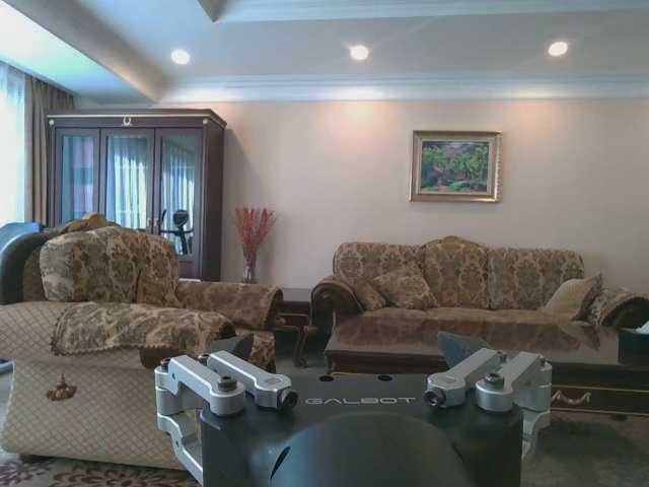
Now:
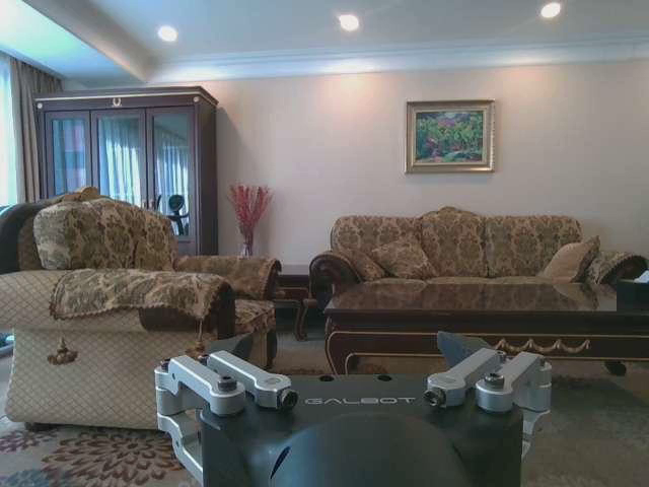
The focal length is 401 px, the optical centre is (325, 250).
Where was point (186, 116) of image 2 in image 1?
[194, 137]
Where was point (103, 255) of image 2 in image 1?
[107, 286]
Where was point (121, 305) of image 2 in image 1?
[122, 344]
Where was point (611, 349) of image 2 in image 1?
[613, 403]
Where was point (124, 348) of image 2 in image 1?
[123, 383]
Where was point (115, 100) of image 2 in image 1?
[125, 120]
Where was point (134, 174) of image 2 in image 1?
[140, 191]
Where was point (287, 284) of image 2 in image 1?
[288, 310]
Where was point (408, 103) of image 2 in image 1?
[414, 132]
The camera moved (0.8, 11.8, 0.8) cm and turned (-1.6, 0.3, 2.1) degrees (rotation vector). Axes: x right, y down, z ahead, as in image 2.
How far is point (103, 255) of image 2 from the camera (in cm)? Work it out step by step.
In image 1: (107, 286)
Lens distortion: small
Without the rotation = (107, 286) rotated by (1.6, -0.3, -2.1) degrees = (106, 283)
Parallax in y = 283 - 255 = 28 px
Pixels from centre = 283 - 250 = 33 px
Depth = (focal length · move down - pixels from centre · move ahead) / parallax = (401 · 11.8 - 33 · 0.8) / 28 = (4731.8 - 26.4) / 28 = 4705.4 / 28 = 168.0 cm
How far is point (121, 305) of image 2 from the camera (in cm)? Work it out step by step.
In image 1: (122, 344)
Lens distortion: small
Without the rotation = (122, 344) rotated by (1.6, -0.3, -2.1) degrees = (124, 340)
Parallax in y = 340 - 305 = 35 px
Pixels from centre = 340 - 250 = 90 px
Depth = (focal length · move down - pixels from centre · move ahead) / parallax = (401 · 11.8 - 90 · 0.8) / 35 = (4731.8 - 72) / 35 = 4659.8 / 35 = 133.1 cm
